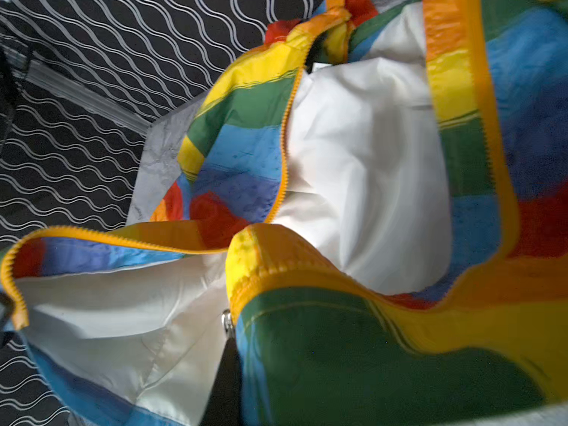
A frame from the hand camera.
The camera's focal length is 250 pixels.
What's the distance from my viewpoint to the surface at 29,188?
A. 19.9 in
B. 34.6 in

A

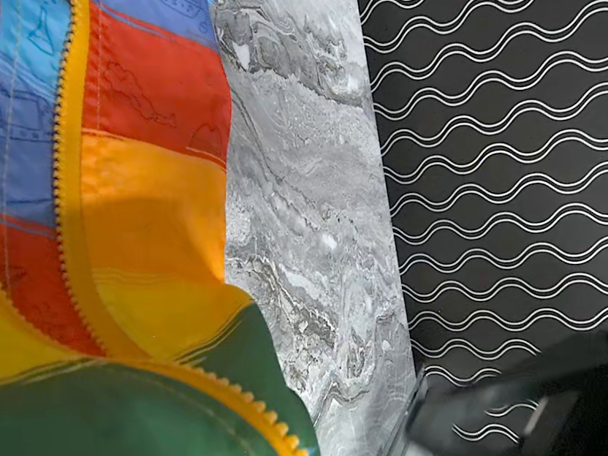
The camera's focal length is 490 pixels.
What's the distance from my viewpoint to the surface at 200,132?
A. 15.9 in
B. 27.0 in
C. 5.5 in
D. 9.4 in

D

